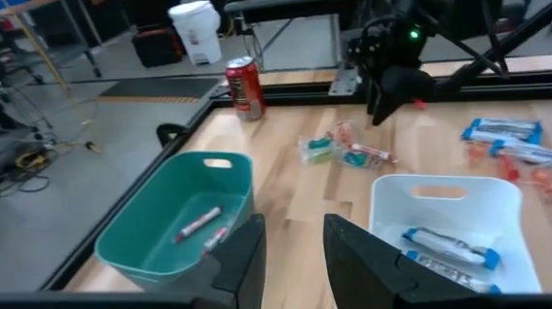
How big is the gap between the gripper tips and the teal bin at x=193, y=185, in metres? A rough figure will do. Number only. 0.42
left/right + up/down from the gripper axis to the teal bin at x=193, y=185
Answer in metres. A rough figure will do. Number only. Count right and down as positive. [-0.13, 0.14]
